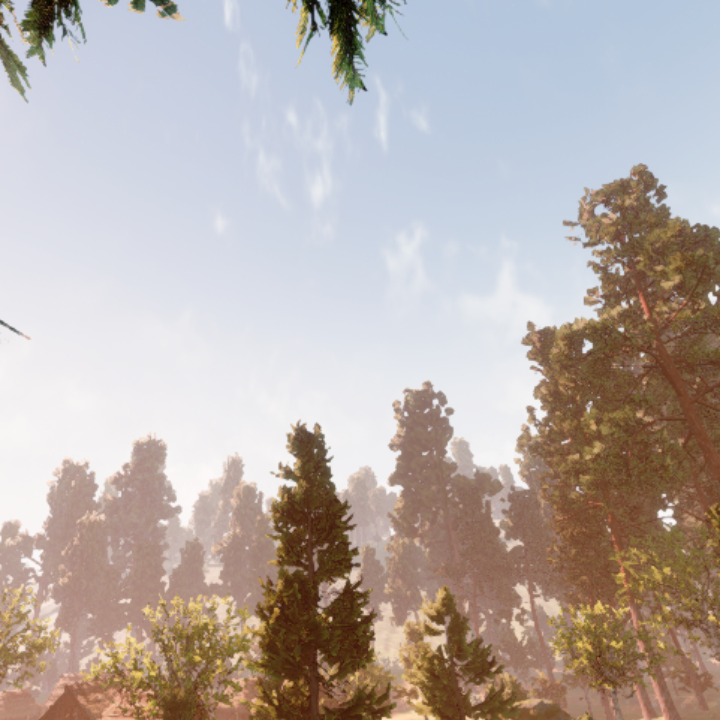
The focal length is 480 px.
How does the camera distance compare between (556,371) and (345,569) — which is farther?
(556,371)

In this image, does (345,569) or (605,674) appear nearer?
(345,569)

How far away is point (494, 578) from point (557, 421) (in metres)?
30.1

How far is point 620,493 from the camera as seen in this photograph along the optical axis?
5952 centimetres

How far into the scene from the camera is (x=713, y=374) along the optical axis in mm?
52155

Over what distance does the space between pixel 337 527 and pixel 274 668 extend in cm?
787

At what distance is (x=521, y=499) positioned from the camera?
78.9 m

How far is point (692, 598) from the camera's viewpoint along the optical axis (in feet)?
146

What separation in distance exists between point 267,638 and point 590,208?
197 ft

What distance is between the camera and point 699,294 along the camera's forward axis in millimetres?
48619

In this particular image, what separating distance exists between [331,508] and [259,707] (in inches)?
442

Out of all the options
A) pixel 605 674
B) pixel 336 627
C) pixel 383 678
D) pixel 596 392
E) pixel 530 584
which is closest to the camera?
pixel 336 627

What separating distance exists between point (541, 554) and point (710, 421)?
30.4m

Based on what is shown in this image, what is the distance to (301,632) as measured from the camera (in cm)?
2308

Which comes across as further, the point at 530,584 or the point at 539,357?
the point at 530,584

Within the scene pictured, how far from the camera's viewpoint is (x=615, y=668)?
33.3 metres

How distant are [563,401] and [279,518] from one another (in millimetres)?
40411

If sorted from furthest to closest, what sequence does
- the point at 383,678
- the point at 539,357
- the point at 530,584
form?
the point at 530,584 → the point at 539,357 → the point at 383,678

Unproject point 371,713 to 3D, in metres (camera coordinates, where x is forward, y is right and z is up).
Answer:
(23.01, 0.55, -18.09)

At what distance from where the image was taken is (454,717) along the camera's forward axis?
1223 inches

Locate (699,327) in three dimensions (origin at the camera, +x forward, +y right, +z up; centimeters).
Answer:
(5223, 3364, 285)

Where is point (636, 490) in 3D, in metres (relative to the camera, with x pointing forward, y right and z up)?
(55.43, 30.38, -14.87)

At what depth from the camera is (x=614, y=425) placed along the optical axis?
46837 millimetres
